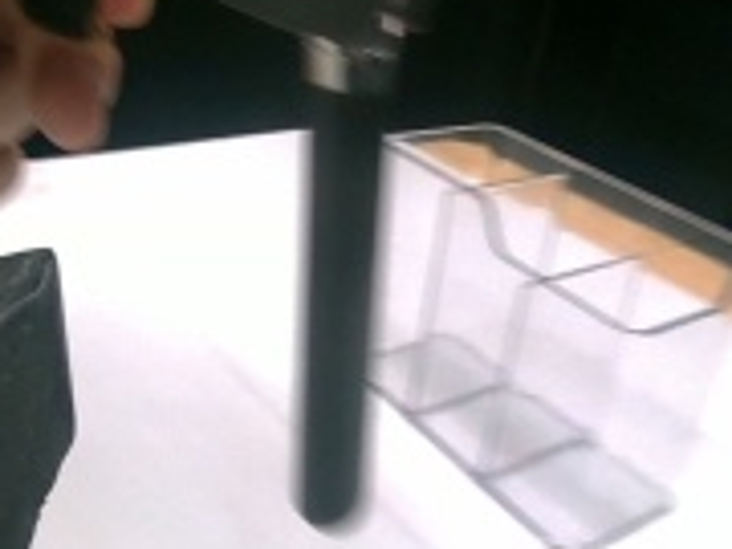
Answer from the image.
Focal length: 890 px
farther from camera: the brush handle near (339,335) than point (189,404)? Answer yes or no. no
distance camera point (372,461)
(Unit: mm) It's roughly 322 mm from the lens.
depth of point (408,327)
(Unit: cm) About 33.5 cm.
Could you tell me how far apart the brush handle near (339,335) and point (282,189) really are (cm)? The distance is about 40.7 cm.
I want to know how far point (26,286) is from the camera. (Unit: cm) I'd estimate 8.3 cm.
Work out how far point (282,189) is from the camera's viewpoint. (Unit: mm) Approximately 532 mm.
